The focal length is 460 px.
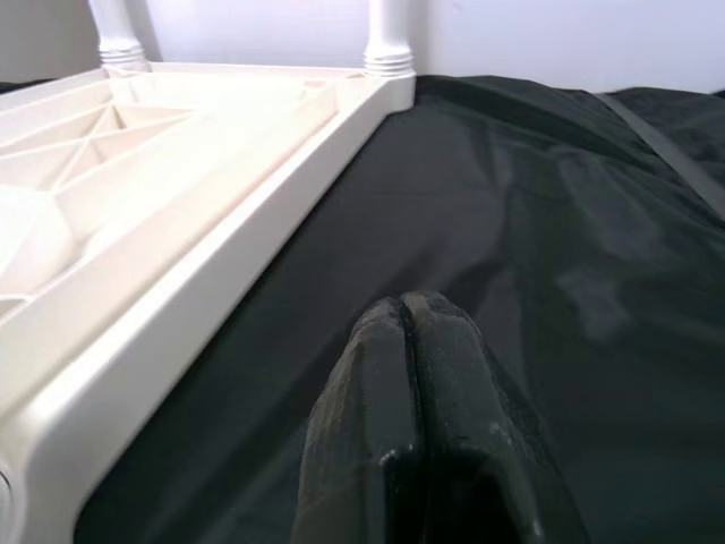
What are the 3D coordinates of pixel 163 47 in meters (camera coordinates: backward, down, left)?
(-0.566, -0.272, 0.248)

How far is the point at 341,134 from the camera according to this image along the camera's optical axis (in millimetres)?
337

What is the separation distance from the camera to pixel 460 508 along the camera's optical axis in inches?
2.33

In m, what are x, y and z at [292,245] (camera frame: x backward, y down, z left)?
(-0.263, -0.012, 0.040)

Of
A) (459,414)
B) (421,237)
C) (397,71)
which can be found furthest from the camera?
(397,71)

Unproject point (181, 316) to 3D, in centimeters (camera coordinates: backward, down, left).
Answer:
(-19.6, 2.2, 7.8)

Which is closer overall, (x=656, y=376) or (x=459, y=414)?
(x=459, y=414)

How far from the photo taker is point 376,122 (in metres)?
0.42

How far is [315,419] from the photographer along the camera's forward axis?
7.1cm

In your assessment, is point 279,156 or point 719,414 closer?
point 719,414

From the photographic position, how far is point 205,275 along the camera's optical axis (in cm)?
20.9

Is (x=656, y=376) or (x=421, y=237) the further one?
(x=421, y=237)

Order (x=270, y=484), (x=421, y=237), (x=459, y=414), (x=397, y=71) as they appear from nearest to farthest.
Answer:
(x=459, y=414)
(x=270, y=484)
(x=421, y=237)
(x=397, y=71)

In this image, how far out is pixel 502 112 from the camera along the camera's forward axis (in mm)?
451

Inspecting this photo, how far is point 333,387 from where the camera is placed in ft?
0.24

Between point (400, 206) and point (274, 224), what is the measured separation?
88mm

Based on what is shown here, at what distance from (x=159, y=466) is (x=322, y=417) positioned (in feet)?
0.37

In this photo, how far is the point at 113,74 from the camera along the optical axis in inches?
21.01

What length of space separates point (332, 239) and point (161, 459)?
0.493 feet

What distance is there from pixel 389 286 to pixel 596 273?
11.2 centimetres

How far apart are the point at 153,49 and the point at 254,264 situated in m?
0.48

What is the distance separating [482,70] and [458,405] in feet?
1.66

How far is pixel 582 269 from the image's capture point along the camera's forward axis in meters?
0.25
